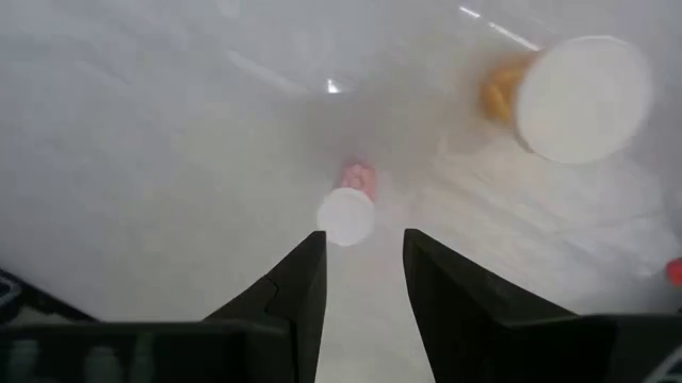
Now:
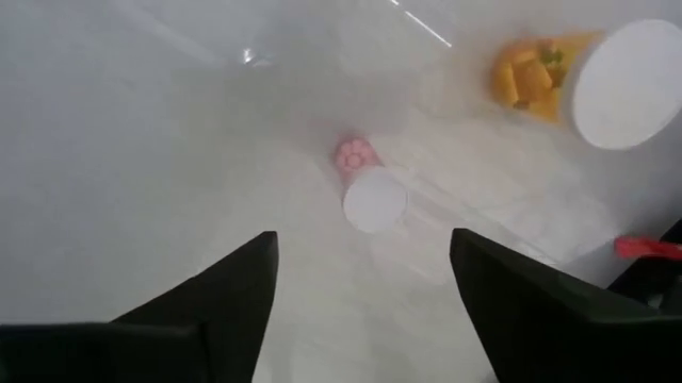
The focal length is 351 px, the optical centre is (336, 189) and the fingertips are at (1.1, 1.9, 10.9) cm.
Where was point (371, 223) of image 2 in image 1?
[343, 236]
